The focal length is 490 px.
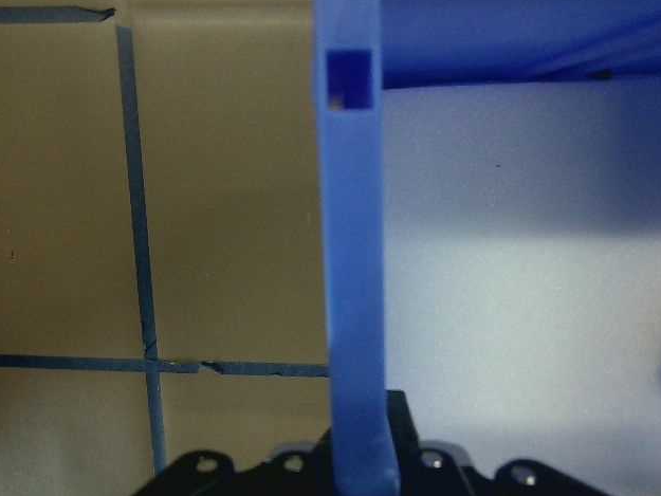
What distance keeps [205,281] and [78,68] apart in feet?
0.528

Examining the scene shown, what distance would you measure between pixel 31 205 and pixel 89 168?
5.1 cm

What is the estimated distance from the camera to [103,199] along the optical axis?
0.334 m

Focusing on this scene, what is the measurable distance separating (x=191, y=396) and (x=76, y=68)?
23.8 cm

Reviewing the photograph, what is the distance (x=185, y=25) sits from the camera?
1.009 ft

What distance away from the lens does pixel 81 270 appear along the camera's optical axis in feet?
1.136

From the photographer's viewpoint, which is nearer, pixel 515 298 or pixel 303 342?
pixel 515 298

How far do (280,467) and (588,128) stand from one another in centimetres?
25.8

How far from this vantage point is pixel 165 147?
324 mm

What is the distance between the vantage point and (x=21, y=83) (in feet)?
1.055

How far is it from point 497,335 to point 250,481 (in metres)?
0.235

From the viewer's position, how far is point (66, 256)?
34.5 centimetres

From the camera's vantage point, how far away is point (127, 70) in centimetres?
31.6

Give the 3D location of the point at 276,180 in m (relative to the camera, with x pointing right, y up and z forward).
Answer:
(-0.036, 0.045, 0.324)

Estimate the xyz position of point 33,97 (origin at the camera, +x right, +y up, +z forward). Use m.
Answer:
(-0.196, 0.099, 0.323)

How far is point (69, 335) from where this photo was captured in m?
0.357

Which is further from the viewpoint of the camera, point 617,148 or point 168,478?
point 617,148

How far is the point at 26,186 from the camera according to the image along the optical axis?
33.6 centimetres

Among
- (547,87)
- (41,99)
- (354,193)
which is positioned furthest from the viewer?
(41,99)

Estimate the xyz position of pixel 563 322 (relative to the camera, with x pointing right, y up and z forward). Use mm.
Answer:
(144, -46, 301)

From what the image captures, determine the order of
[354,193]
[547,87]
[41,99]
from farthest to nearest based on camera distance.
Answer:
[41,99] → [547,87] → [354,193]

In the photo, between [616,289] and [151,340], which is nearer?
[616,289]

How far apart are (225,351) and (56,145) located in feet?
0.593
